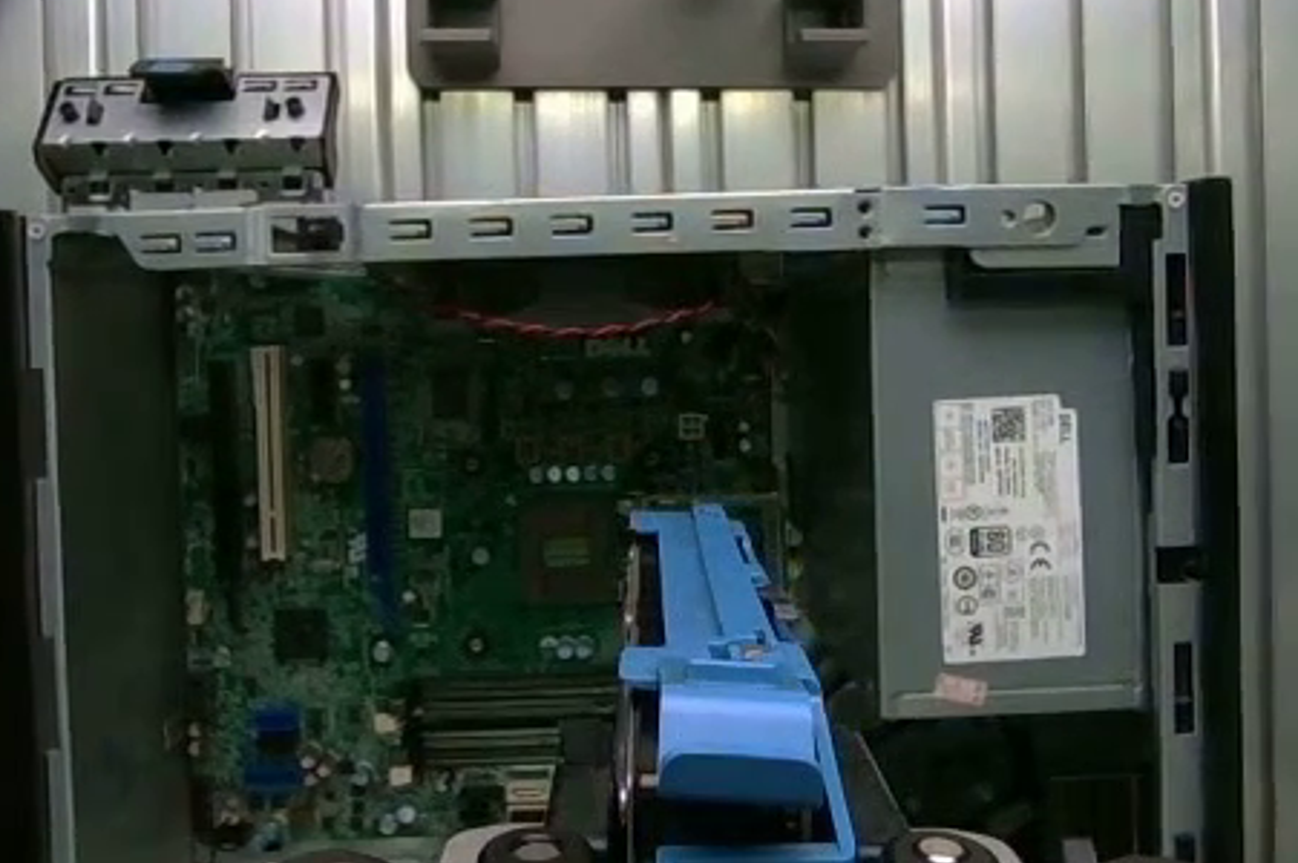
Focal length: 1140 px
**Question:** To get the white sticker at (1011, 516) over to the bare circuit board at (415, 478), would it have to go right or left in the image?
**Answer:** left

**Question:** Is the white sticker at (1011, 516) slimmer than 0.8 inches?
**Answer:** No.

